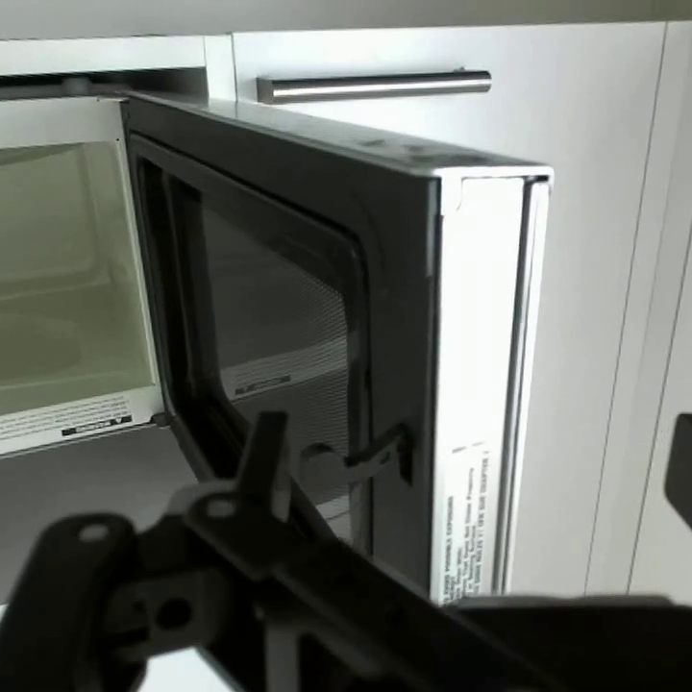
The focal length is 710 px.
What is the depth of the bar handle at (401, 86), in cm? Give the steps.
True size: about 17.6 cm
Edges: (256, 91), (490, 83)
Size in pixels = sqrt((490 - 256)^2 + (91 - 83)^2) = 234 px
Distance = focal length * true size / size in pixels = 710 * 17.6 / 234 = 53.4 cm
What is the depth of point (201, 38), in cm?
46.2
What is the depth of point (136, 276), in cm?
55.1
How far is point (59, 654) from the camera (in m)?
0.083
